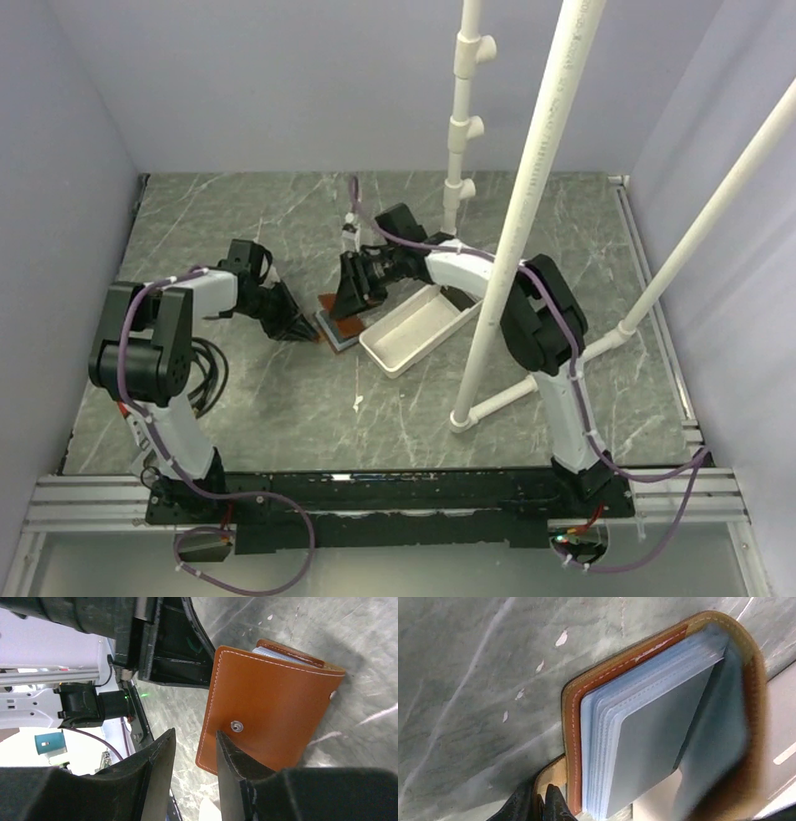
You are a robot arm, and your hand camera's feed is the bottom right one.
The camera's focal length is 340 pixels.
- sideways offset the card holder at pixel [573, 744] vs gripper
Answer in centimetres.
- From here, 1.4 centimetres to the right.
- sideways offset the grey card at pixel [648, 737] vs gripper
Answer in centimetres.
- From here, 4.4 centimetres to the right.
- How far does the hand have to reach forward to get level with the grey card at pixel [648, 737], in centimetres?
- About 1.3 centimetres along the axis.
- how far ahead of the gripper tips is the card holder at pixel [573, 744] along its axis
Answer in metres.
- That'd be 0.007 metres.
